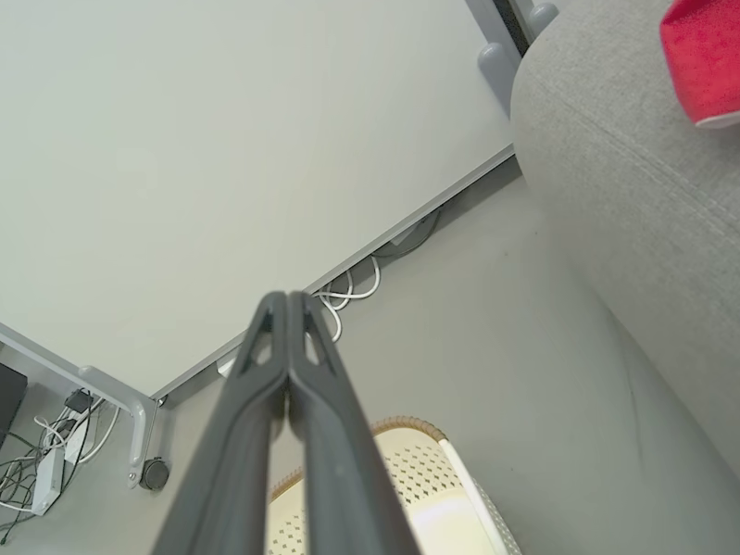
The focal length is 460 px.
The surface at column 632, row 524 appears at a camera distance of 46.6 cm.
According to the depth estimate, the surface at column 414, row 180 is 79.0 cm from the camera.
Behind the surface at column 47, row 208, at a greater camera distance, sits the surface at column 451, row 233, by 19.9 cm.
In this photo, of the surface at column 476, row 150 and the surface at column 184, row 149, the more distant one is the surface at column 476, row 150.
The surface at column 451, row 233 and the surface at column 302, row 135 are 33.1 cm apart.
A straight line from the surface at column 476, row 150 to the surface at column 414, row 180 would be 10.9 cm long.
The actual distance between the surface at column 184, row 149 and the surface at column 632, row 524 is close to 71.7 cm.
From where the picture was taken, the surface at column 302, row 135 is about 69.6 cm away.
